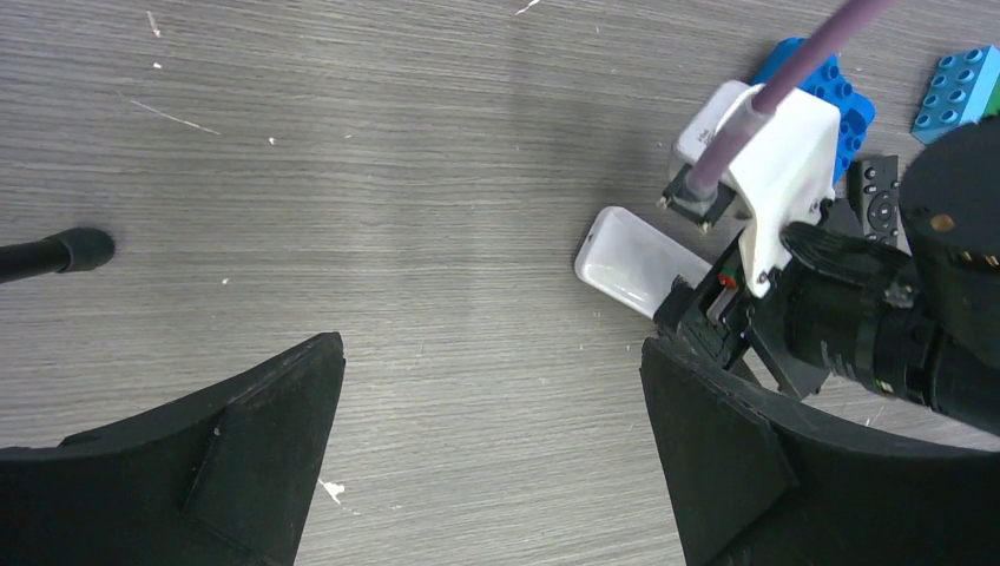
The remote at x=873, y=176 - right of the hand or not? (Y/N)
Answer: Y
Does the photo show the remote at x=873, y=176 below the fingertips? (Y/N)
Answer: N.
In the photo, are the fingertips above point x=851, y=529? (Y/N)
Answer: Y.
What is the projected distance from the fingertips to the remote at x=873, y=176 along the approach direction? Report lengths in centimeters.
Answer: For the fingertips to be even with the remote at x=873, y=176, the arm must advance 21.3 centimeters.
